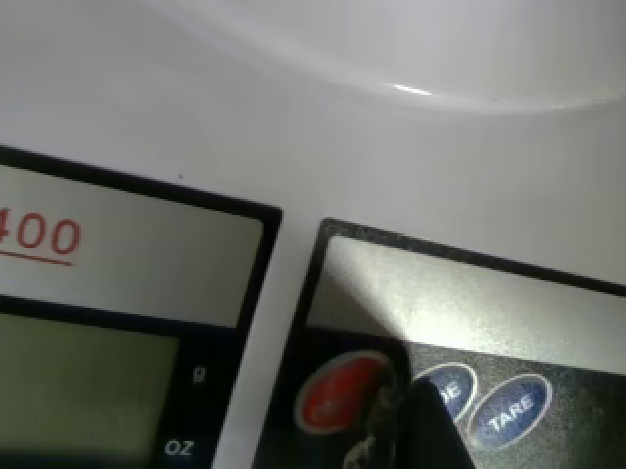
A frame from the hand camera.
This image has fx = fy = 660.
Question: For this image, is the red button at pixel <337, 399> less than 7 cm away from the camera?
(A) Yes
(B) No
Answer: (B)

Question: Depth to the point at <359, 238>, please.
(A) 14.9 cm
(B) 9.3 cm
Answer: (B)

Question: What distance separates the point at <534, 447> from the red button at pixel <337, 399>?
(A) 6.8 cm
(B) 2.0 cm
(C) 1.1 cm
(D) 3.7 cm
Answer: (D)

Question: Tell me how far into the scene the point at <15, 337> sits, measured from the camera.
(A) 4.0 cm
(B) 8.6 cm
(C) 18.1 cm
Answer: (B)

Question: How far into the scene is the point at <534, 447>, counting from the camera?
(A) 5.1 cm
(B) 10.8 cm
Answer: (B)

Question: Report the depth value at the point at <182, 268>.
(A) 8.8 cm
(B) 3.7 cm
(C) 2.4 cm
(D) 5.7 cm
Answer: (A)

